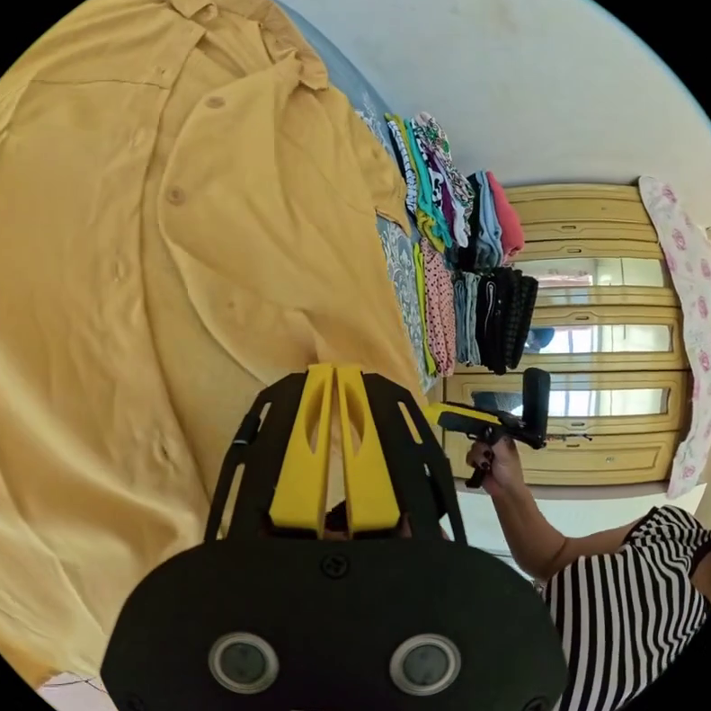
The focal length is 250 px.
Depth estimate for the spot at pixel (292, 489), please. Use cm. 6.5
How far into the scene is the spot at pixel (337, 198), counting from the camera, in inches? 13.2
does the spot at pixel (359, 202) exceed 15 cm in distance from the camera yes
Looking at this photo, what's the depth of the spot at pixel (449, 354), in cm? 76.1
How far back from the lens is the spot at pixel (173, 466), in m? 0.130
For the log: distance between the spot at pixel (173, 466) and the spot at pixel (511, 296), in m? 1.184
